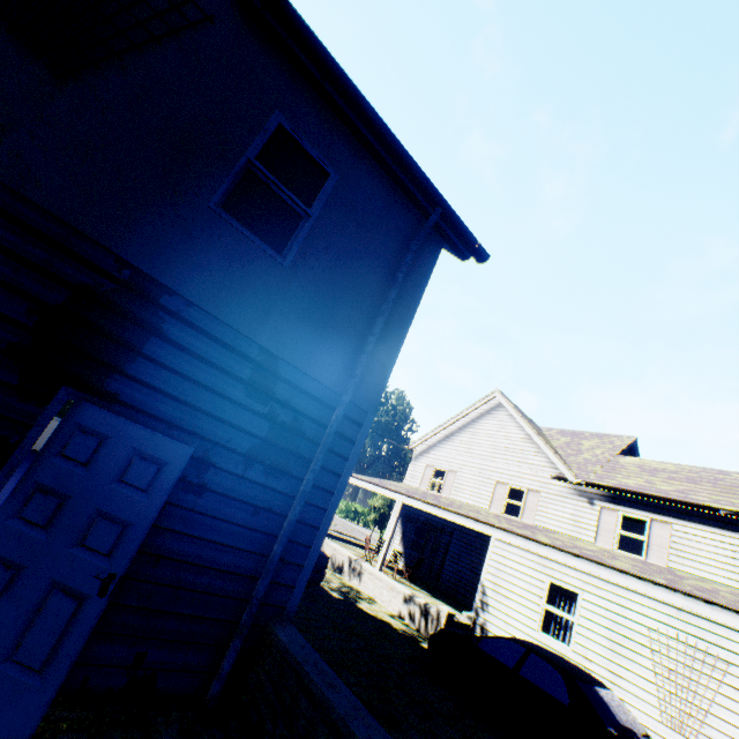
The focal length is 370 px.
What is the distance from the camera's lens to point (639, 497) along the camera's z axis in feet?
48.6

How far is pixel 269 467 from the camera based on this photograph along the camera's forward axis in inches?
169

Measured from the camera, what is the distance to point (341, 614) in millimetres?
10078

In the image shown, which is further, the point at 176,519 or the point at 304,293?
the point at 304,293

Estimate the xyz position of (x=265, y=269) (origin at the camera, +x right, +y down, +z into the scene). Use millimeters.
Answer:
(-1217, -1164, 4305)

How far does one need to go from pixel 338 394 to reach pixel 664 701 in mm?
10843

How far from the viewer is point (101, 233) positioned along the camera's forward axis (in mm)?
3354

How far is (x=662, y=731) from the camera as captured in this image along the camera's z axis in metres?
8.30

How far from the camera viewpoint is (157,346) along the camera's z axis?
361 centimetres

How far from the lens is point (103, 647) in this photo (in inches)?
130

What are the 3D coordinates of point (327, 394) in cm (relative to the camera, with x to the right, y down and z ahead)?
(-55, 32, 479)

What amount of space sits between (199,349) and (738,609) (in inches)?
493

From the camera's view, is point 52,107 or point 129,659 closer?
point 52,107

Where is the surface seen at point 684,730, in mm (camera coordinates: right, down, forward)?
(6886, 7896, 8086)

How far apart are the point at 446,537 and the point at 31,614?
65.3 ft

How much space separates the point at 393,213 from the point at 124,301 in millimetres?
3810

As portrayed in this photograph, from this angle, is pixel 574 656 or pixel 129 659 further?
pixel 574 656

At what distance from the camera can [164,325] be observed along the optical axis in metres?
3.65

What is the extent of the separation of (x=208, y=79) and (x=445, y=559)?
2107 cm

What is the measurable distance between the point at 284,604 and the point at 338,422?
2.22 m

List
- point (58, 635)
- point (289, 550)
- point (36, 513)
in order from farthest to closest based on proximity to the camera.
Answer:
point (289, 550) → point (36, 513) → point (58, 635)

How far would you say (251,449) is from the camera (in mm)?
4160

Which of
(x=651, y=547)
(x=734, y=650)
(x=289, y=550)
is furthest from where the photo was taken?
(x=651, y=547)
